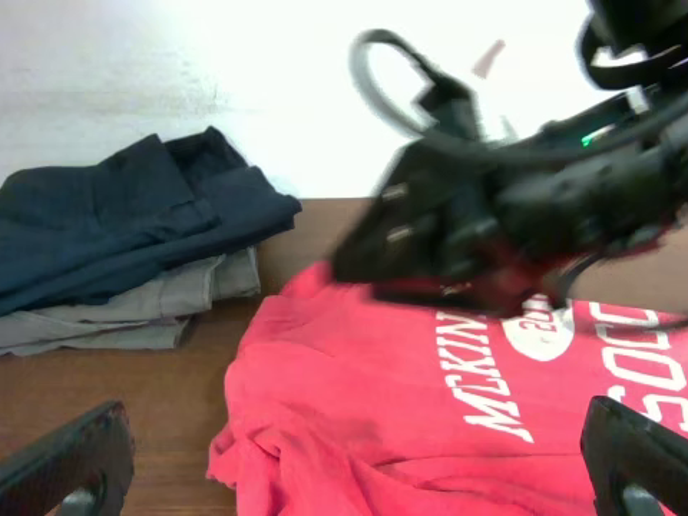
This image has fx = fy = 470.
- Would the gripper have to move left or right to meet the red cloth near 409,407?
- Right
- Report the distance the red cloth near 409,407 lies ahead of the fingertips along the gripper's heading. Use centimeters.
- About 15.6 cm
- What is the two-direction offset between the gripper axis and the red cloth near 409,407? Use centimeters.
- Right by 3.3 cm, down by 14.5 cm
